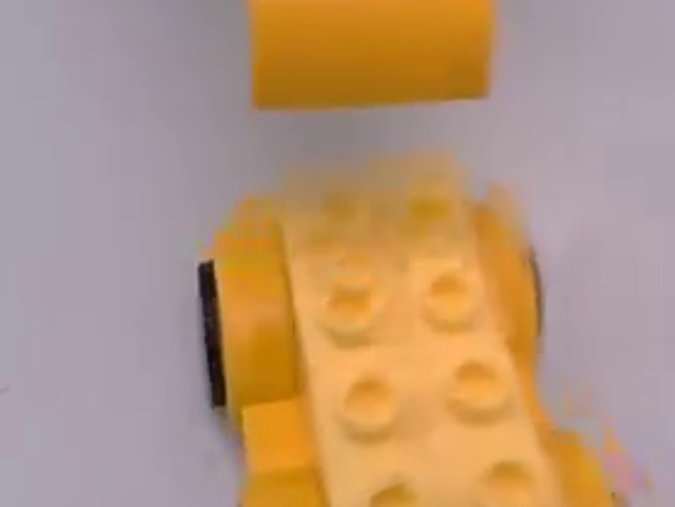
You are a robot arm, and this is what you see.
The distance from the camera to pixel (427,396) is 5.6 inches.
The distance from the camera to the yellow-orange block at (374,6) is 4.6 inches.
The distance from the camera to pixel (171,257) is 8.0 inches.
The distance from the camera to pixel (300,308) is 5.9 inches.
The distance from the camera to pixel (398,313) is 5.9 inches.
The distance from the camera to pixel (551,174) is 8.6 inches.
